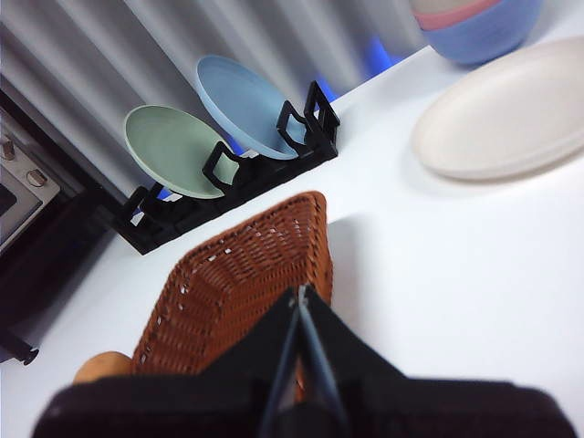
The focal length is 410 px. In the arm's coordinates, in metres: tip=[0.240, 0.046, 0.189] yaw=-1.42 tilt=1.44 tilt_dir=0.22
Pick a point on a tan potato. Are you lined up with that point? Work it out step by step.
Tan potato: at (108, 364)
Spot straight below the gripper: below the picture
Gap right in the picture ≈ -0.270 m
Gap up in the picture ≈ 0.179 m
Picture right, in the arm's axes = (cos(yaw), sin(yaw)) = (cos(-1.42), sin(-1.42)) = (0.150, -0.989)
Picture up, in the arm's axes = (-sin(yaw), cos(yaw)) = (0.989, 0.150)
Move = gap right × picture right + gap up × picture up = -0.270 × (0.150, -0.989) + 0.179 × (0.989, 0.150) = (0.137, 0.294) m
New position = tip + move = (0.240, 0.046) + (0.137, 0.294) = (0.377, 0.340) m
Length of the move = √(0.137² + 0.294²) = 0.324 m
Lined up (within 0.02 m)? 0.324 ≥ 0.02, so no
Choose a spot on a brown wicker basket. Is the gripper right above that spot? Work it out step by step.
Brown wicker basket: at (224, 285)
Spot straight below the gripper: below the picture
Gap right in the picture ≈ -0.175 m
Gap up in the picture ≈ 0.268 m
Picture right, in the arm's axes = (cos(yaw), sin(yaw)) = (cos(-1.42), sin(-1.42)) = (0.150, -0.989)
Picture up, in the arm's axes = (-sin(yaw), cos(yaw)) = (0.989, 0.150)
Move = gap right × picture right + gap up × picture up = -0.175 × (0.150, -0.989) + 0.268 × (0.989, 0.150) = (0.239, 0.213) m
New position = tip + move = (0.240, 0.046) + (0.239, 0.213) = (0.479, 0.259) m
Length of the move = √(0.239² + 0.213²) = 0.320 m
Lined up (within 0.02 m)? 0.320 ≥ 0.02, so no
